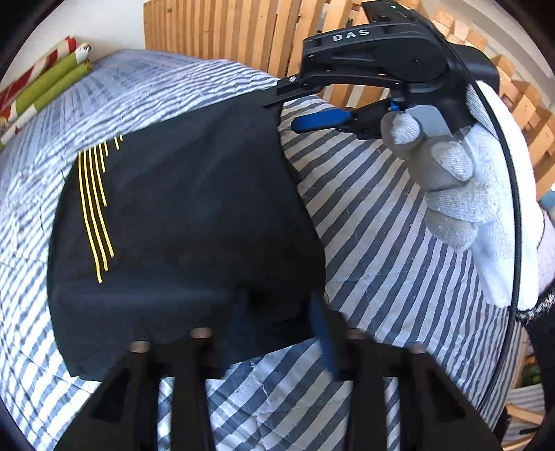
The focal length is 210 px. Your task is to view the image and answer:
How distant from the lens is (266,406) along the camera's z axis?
136 millimetres

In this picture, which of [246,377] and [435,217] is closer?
[435,217]

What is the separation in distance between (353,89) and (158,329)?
365 mm

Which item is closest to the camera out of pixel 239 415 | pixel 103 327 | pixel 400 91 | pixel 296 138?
pixel 400 91

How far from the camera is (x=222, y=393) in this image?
5.38 inches

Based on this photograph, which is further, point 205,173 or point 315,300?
point 205,173

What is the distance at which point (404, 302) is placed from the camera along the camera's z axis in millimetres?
180

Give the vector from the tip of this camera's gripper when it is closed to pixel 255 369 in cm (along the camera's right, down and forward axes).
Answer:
(-1.7, 7.3, 1.9)

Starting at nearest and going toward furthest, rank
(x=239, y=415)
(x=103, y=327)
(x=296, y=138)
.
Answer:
(x=103, y=327)
(x=239, y=415)
(x=296, y=138)

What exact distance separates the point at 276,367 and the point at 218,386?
0.051 meters

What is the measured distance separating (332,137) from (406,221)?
0.472 feet

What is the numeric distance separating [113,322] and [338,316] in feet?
0.473

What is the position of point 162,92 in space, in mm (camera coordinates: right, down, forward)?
(-236, -298, 320)

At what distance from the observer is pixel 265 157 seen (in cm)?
17.2

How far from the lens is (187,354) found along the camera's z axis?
0.204 ft

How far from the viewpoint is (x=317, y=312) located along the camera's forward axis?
92mm

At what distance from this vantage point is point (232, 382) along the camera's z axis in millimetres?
142

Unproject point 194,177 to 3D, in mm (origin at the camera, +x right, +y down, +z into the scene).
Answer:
(-67, -49, 161)

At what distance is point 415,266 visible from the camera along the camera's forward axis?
0.196 metres

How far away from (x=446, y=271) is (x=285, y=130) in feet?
0.881

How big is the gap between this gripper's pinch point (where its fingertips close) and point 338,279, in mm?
77

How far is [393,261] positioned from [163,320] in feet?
0.695

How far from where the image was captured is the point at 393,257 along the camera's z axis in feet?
0.652

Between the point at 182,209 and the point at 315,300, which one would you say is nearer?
the point at 315,300

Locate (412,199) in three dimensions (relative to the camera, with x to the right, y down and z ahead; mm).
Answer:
(178, -49, 238)

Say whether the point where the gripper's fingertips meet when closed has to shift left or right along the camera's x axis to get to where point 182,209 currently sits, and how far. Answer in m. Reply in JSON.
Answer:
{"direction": "left", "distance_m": 0.070}

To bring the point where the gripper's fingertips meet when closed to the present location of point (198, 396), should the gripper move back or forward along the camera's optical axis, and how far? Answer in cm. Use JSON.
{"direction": "back", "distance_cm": 8.5}
